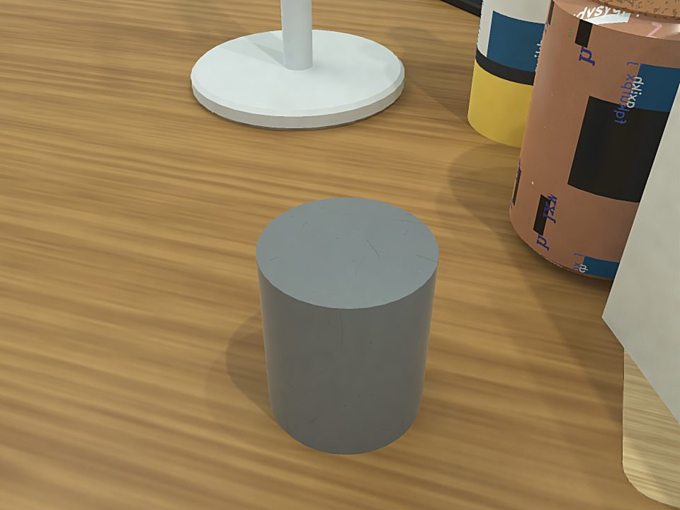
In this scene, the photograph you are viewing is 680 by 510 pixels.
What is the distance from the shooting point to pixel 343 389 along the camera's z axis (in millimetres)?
211

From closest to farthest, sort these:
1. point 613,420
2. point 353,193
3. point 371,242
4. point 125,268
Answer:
point 371,242
point 613,420
point 125,268
point 353,193

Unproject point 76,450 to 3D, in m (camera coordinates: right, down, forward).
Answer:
(-0.092, 0.068, 0.233)

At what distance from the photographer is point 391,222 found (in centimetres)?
22.3

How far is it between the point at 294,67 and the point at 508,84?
153 mm

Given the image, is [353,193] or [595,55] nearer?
[595,55]

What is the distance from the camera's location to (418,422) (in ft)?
0.796

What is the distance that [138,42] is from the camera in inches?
21.34

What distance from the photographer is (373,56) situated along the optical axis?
1.587 ft

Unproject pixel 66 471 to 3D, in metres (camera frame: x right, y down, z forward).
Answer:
(-0.093, 0.073, 0.226)

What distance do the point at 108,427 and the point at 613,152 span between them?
0.219 m

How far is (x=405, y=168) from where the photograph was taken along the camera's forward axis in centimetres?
38.5

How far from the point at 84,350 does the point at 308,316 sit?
0.403 feet

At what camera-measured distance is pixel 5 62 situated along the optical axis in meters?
0.508

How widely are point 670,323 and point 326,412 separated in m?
0.128

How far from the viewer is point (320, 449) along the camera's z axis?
9.14 inches

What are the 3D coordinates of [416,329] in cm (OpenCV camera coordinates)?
(2.4, 2.3, 20.8)

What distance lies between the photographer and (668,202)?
9.20 inches

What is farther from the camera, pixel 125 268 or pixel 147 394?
pixel 125 268

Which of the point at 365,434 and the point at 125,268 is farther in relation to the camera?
the point at 125,268

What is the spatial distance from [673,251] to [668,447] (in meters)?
0.069

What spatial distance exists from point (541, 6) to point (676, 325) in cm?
19.7

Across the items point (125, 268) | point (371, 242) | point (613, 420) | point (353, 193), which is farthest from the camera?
point (353, 193)
